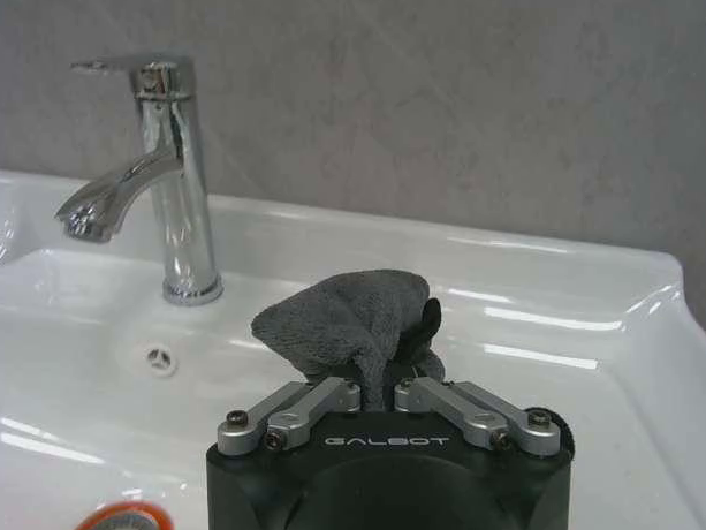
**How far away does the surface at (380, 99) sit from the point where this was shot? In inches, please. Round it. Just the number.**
14

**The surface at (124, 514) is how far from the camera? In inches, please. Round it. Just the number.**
13

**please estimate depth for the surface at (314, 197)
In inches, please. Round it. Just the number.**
16

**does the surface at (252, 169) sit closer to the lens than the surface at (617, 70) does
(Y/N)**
N

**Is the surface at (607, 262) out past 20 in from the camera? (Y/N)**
N

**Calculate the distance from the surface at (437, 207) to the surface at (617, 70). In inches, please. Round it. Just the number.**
7

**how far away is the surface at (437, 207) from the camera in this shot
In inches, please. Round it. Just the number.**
16

